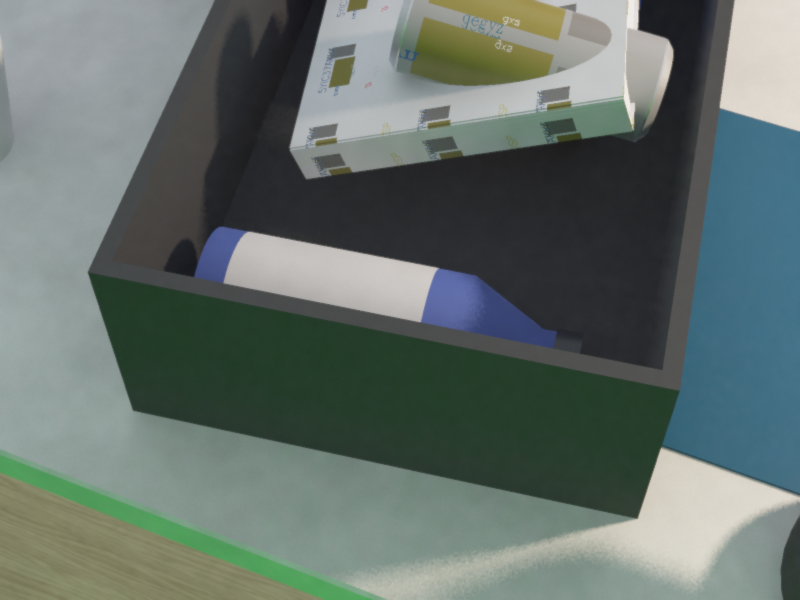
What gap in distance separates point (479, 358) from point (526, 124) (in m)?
0.135

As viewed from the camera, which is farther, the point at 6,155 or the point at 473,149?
the point at 6,155

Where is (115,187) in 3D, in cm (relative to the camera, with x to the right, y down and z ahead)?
(-16.4, -6.5, 76.8)

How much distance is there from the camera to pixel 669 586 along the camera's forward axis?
2.056 ft

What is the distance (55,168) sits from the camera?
0.776 meters

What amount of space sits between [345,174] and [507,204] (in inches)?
3.75

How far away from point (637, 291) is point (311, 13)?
0.286 meters

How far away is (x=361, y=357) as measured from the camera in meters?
0.587

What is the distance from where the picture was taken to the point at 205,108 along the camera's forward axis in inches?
26.65

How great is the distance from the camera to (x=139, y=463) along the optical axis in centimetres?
66.5

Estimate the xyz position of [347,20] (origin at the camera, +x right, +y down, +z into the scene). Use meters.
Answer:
(-0.029, -0.153, 0.728)

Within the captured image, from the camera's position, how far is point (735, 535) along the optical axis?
0.642m

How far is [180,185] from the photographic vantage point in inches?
26.04

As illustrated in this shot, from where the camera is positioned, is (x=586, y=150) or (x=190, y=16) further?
(x=190, y=16)

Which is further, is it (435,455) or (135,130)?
(135,130)

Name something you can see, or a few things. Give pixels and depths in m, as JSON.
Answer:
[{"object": "can", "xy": [521, 48], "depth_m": 0.642}]

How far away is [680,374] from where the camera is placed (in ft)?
1.815

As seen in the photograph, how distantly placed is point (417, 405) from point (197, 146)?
0.594 feet
